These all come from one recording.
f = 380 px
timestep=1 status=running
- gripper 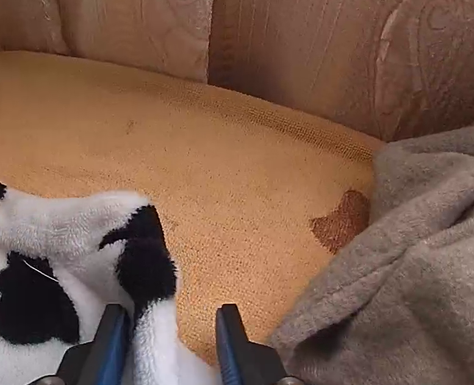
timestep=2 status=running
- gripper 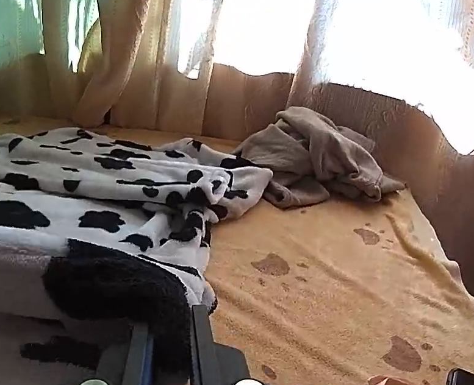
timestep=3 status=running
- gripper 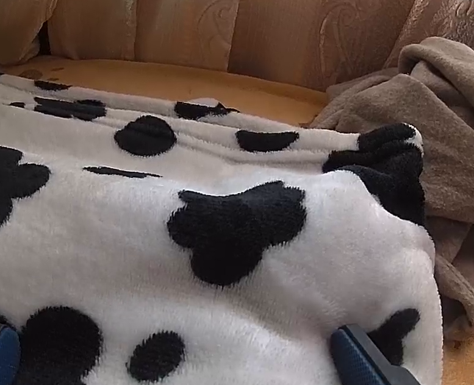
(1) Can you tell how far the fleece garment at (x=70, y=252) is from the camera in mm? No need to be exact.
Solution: About 119 mm.
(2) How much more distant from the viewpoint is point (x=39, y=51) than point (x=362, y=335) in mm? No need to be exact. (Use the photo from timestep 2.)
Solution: About 466 mm.
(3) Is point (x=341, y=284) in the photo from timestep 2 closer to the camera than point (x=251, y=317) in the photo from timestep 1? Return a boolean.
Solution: False
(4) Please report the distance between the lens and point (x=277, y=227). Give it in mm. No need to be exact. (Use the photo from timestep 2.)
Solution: About 474 mm.
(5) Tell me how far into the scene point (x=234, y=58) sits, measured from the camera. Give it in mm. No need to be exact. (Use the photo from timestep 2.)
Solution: About 703 mm.
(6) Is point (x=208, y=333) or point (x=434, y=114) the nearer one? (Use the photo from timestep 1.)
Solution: Point (x=208, y=333).
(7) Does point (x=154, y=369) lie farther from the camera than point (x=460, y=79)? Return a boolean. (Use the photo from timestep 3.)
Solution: False
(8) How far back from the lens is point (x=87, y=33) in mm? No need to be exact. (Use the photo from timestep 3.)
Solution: About 348 mm.
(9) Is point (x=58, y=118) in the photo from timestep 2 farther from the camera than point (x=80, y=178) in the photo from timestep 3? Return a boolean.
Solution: True
